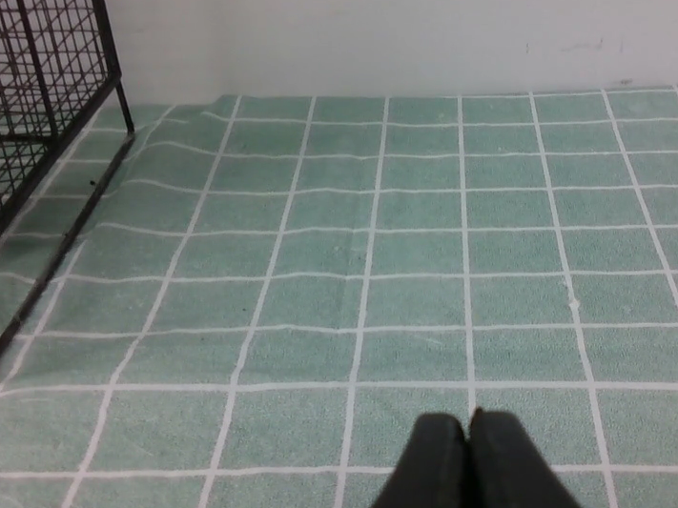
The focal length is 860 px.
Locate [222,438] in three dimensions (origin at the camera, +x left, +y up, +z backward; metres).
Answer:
(0.047, -0.076, -0.364)

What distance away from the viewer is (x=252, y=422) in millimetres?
370

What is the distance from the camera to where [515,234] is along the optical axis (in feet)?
1.51

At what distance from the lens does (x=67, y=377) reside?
402mm

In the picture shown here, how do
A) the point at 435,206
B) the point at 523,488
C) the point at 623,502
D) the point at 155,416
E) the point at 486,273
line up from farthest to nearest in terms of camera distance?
the point at 435,206 > the point at 486,273 > the point at 155,416 > the point at 623,502 > the point at 523,488

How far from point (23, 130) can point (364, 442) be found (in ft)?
0.95

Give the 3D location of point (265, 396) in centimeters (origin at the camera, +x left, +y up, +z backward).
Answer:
(3.1, -6.2, -38.2)

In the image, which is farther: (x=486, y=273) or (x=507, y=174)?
(x=507, y=174)

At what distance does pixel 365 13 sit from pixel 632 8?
17.4cm

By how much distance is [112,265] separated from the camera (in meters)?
0.47

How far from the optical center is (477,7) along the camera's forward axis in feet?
1.82

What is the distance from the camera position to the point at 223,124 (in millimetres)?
583

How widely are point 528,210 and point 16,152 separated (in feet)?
0.91

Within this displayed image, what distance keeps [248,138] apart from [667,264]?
276 millimetres

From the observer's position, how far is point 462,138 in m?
0.55

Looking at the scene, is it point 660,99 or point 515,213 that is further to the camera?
point 660,99

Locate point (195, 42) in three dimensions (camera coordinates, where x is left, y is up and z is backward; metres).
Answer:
(0.093, 0.139, -0.583)

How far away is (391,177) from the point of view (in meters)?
0.52

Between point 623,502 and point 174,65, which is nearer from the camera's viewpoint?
point 623,502

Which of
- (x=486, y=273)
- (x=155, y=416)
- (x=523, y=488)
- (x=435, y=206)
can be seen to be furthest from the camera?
(x=435, y=206)

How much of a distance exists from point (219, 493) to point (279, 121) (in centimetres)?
29.9

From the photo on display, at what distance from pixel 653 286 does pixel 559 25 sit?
220mm

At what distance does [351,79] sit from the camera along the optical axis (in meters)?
0.59
